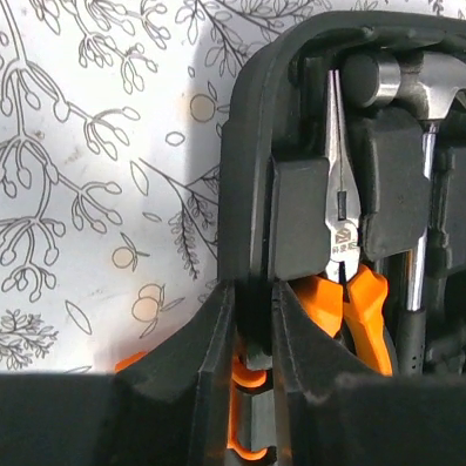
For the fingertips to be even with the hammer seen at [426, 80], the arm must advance 63 mm.
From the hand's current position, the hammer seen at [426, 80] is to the right.
